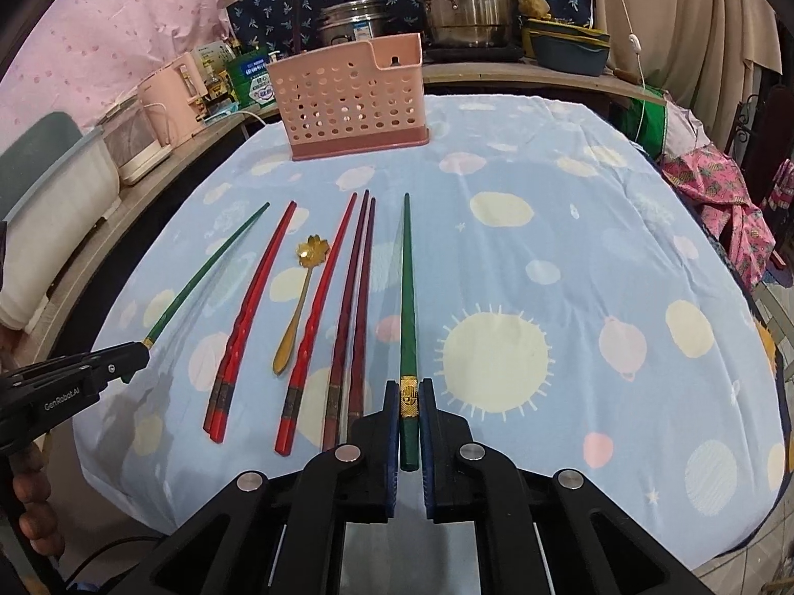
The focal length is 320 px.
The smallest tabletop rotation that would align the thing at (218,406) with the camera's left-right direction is 81°.
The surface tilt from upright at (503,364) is 90°.
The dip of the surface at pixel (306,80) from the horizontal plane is 89°.
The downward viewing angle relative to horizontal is 49°.
